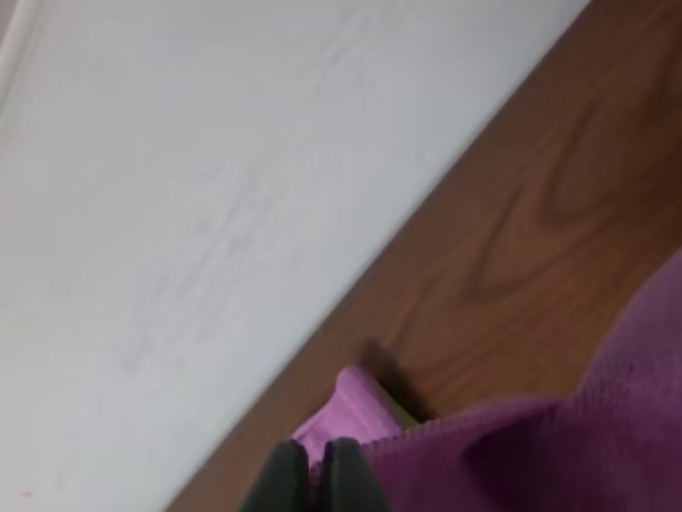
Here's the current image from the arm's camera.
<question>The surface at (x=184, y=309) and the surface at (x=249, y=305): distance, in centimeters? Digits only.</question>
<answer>6.6</answer>
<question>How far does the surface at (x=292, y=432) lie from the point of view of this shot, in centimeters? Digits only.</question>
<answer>69.7</answer>
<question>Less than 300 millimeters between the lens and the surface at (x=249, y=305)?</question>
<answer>No.</answer>
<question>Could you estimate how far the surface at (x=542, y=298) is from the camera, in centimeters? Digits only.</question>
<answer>49.8</answer>
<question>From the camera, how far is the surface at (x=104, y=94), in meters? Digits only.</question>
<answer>0.438</answer>
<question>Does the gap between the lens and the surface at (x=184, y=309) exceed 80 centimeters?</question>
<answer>No.</answer>
